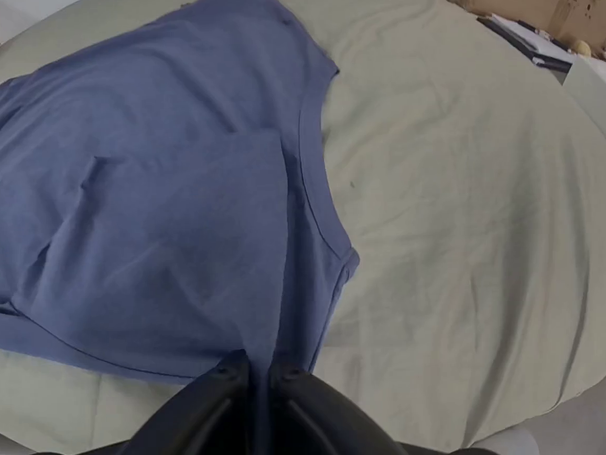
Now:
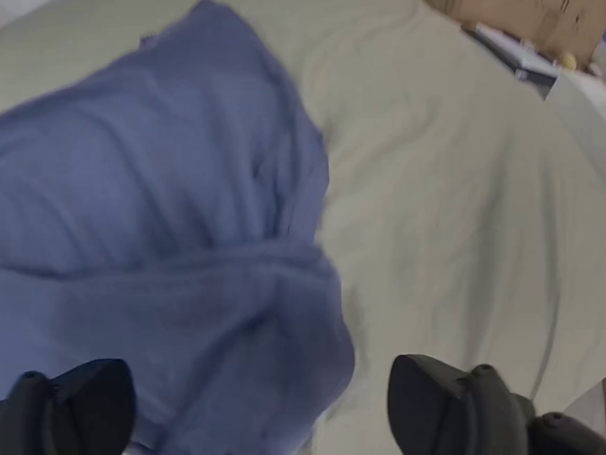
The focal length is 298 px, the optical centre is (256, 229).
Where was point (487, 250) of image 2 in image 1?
[518, 221]
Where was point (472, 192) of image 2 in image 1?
[500, 168]
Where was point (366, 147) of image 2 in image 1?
[396, 126]
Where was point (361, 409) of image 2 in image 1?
[409, 376]
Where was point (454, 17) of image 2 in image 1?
[470, 9]
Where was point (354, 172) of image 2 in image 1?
[387, 149]
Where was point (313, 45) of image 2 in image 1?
[338, 36]
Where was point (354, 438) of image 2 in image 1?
[403, 406]
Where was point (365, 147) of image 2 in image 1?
[396, 126]
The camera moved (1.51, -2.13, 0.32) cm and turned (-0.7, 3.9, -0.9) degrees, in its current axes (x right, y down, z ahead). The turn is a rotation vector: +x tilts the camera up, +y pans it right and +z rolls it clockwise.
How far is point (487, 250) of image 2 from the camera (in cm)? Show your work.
Same point in image 1: (518, 221)
Lens distortion: too large to triangulate
Estimated depth ≈ 18.6 cm
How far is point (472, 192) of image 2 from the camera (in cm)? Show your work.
Same point in image 1: (500, 168)
Lens distortion: too large to triangulate
Estimated depth ≈ 21.1 cm
